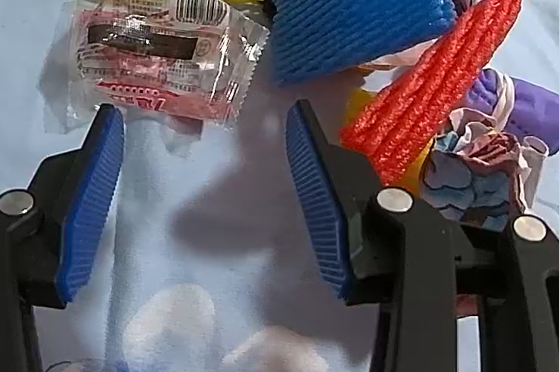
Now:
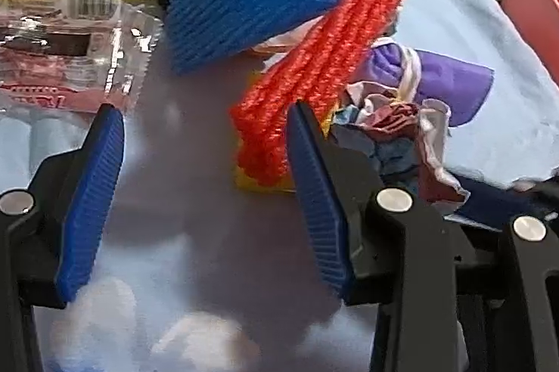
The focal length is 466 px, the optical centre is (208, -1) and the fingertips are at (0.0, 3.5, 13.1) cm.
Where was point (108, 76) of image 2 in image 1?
[213, 83]
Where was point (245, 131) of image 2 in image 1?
[357, 155]
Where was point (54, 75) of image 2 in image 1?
[155, 76]
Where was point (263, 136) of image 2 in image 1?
[373, 158]
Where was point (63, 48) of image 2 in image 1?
[167, 50]
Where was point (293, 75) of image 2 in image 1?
[406, 99]
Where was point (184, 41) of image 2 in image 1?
[289, 52]
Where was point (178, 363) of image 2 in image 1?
out of view
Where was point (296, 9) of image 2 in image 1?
[408, 30]
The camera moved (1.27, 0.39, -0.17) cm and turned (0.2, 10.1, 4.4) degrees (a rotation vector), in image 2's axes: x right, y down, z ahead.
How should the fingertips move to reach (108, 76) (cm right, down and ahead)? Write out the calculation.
Match in image 1: (213, 83)
Lens distortion: too large to triangulate
Depth by eye ≈ 18.8 cm
Right of the camera ≈ -4.2 cm
Down from the camera ≈ 3.2 cm
Offset = (right, down, depth) - fingertips = (-4.2, 3.2, 18.8) - (0.0, 3.5, 13.1) = (-4.2, -0.3, 5.7) cm
Would the fingertips close on that exact spot? no
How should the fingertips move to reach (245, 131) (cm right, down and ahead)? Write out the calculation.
Match in image 1: (357, 155)
Lens distortion: too large to triangulate
Depth by eye ≈ 13.7 cm
Right of the camera = (x - centre x) · depth / focal length = (245 - 208) · 13.7 / 466 = 1.1 cm
Down from the camera = (y - centre y) · depth / focal length = (131 - (-1)) · 13.7 / 466 = 3.9 cm
Offset = (right, down, depth) - fingertips = (1.1, 3.9, 13.7) - (0.0, 3.5, 13.1) = (1.1, 0.4, 0.6) cm
Would the fingertips close on that exact spot? yes
